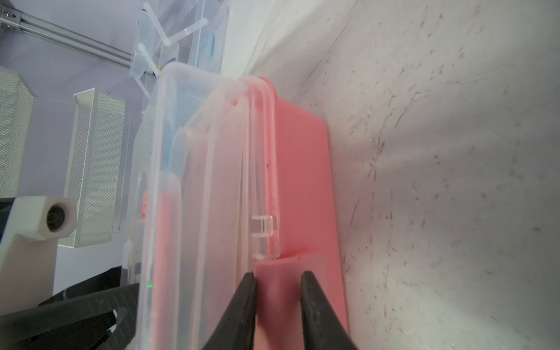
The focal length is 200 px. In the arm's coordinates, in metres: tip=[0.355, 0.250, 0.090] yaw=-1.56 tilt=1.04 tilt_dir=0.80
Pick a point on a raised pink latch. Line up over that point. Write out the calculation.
Raised pink latch: at (281, 272)
Spot straight below the gripper: (277, 283)
Gap right in the image ≈ 0.007 m
Gap up in the image ≈ 0.006 m
Image right, in the arm's axes = (cos(yaw), sin(yaw)) = (cos(-1.56), sin(-1.56)) = (0.011, -1.000)
Image up, in the arm's axes = (-sin(yaw), cos(yaw)) = (1.000, 0.011)
Move = gap right × image right + gap up × image up = 0.007 × (0.011, -1.000) + 0.006 × (1.000, 0.011) = (0.006, -0.007) m
Goal = tip + move = (0.355, 0.250) + (0.006, -0.007) = (0.361, 0.243) m
Distance to move = √(0.006² + (-0.007)²) = 0.009 m
Lined up before the move (within 0.02 m)? 0.009 < 0.02, so yes
